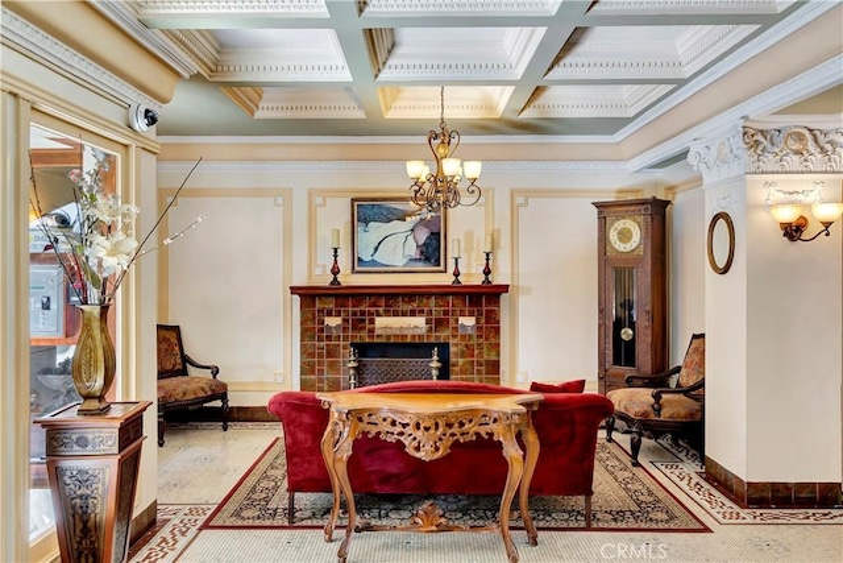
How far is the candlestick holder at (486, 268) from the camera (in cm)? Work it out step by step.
Endpoints: (486, 251), (486, 284)
Physical span: about 34.6 cm
Apparent span = 284 - 251 = 33 px
Focal length: about 500 px
Depth = focal length * physical span / apparent span = 500 * 34.6 / 33 = 524.2 cm
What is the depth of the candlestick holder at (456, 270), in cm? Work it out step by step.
Endpoints: (455, 255), (456, 284)
Physical span: about 29.9 cm
Apparent span = sqrt((456 - 455)^2 + (284 - 255)^2) = 29 px
Depth = focal length * physical span / apparent span = 500 * 29.9 / 29 = 515.5 cm
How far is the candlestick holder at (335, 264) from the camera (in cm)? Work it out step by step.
Endpoints: (335, 247), (334, 286)
Physical span: about 40.6 cm
Apparent span = sqrt((335 - 334)^2 + (286 - 247)^2) = 39 px
Depth = focal length * physical span / apparent span = 500 * 40.6 / 39 = 520.5 cm
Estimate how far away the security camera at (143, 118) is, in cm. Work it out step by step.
Endpoints: (128, 117), (159, 117)
Physical span: about 16.5 cm
Apparent span = 159 - 128 = 31 px
Depth = focal length * physical span / apparent span = 500 * 16.5 / 31 = 266.1 cm
